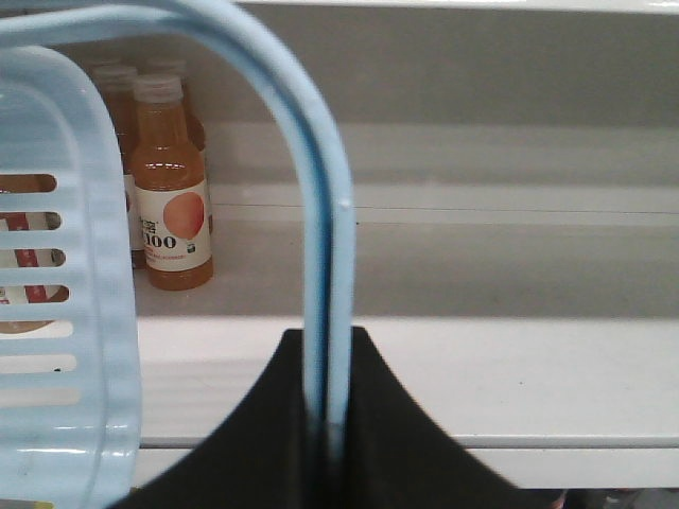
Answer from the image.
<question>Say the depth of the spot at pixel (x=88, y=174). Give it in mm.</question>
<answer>212</answer>
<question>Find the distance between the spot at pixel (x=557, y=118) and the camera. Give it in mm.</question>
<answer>603</answer>
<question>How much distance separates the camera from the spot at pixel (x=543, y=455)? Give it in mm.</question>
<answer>360</answer>
